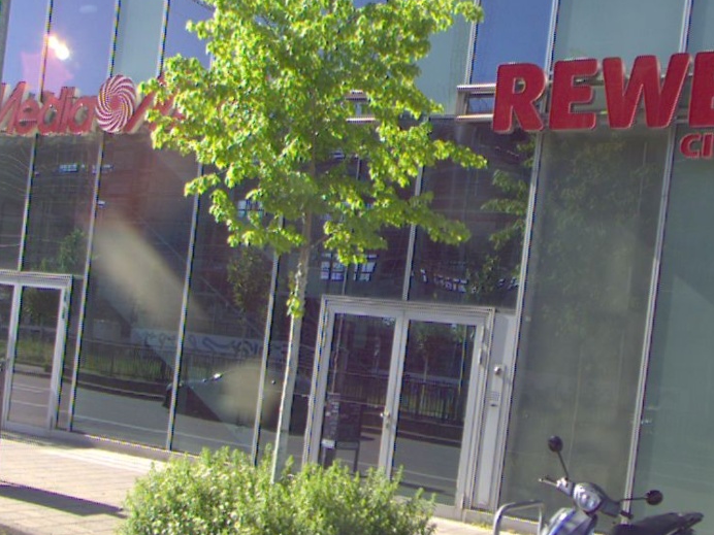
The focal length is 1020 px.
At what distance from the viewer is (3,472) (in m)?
11.7

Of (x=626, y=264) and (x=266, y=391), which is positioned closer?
(x=626, y=264)

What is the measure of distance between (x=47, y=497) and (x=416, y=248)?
5.12 meters

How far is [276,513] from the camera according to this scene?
24.9 feet

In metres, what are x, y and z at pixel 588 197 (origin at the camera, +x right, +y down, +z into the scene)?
(2.57, -0.72, 11.49)

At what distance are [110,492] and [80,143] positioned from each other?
6627 mm

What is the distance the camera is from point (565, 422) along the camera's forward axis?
11221 millimetres

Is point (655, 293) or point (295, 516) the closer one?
point (295, 516)

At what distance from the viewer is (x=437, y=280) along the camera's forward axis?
12144mm

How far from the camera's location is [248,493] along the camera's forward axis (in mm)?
8228

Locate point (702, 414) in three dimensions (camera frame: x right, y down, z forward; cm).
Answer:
(355, 146, 1032)

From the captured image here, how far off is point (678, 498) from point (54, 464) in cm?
756

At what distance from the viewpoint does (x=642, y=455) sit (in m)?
10.6

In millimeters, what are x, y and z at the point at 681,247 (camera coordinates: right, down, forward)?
(3388, -180, 10699)

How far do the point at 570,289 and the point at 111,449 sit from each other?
7086 millimetres

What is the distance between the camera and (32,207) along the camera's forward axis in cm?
1624

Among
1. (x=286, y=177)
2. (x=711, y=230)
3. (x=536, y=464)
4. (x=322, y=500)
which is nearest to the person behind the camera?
(x=322, y=500)

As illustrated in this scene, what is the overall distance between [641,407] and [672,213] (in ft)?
6.51

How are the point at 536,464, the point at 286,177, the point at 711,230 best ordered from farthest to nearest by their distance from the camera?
1. the point at 536,464
2. the point at 711,230
3. the point at 286,177

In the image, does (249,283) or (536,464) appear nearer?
(536,464)

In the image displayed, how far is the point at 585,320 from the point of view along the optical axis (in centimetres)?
1127

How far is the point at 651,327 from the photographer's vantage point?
1073 cm

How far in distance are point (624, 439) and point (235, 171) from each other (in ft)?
17.1
